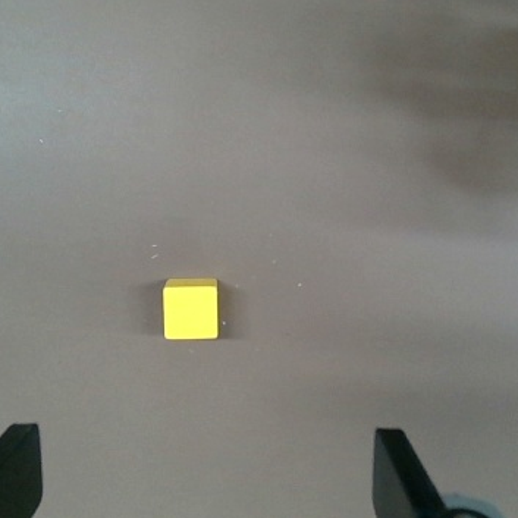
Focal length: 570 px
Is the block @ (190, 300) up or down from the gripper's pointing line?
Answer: down
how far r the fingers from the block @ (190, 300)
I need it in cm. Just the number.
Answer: 36.5
